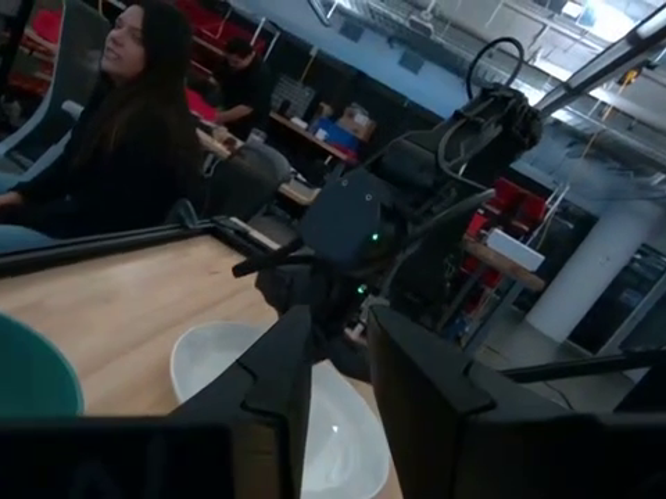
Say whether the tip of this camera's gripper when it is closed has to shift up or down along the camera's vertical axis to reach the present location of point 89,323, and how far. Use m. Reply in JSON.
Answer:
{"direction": "down", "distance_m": 0.050}

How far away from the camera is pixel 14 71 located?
294.7 cm

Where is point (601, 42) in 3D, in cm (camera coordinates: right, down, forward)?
(211.6, -164.1, 368.6)

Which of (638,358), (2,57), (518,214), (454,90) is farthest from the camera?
(454,90)

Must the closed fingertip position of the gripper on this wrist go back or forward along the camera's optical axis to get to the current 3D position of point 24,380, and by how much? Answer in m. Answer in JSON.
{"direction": "forward", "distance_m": 0.141}

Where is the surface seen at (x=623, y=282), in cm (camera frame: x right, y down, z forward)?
(322.3, 36.4, 518.0)

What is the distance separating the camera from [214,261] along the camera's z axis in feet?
2.323

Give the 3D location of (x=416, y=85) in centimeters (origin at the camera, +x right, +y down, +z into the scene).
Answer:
(90.0, -178.1, 494.3)

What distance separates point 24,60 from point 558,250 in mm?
5365

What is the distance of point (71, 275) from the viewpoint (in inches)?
18.01

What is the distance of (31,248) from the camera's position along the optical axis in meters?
0.433

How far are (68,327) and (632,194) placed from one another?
5903 mm

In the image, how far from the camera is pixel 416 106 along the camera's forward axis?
16.230ft

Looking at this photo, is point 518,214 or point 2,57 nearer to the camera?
point 2,57

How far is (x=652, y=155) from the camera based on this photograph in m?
4.512

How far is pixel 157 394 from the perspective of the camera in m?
0.374

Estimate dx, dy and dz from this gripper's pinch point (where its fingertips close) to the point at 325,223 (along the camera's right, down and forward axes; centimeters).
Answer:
(-0.9, -4.1, 25.9)

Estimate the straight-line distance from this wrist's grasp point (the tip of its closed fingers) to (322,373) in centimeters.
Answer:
41.3

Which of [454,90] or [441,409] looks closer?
[441,409]

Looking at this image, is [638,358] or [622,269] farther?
[622,269]

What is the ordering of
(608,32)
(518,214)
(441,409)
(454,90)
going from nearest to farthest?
1. (441,409)
2. (608,32)
3. (518,214)
4. (454,90)

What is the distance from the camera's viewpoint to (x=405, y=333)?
8.9 cm

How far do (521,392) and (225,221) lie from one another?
0.833 meters

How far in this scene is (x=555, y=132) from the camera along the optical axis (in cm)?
514.3

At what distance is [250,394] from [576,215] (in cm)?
578.0

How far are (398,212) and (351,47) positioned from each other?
5065mm

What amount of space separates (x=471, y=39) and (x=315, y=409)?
16.262 feet
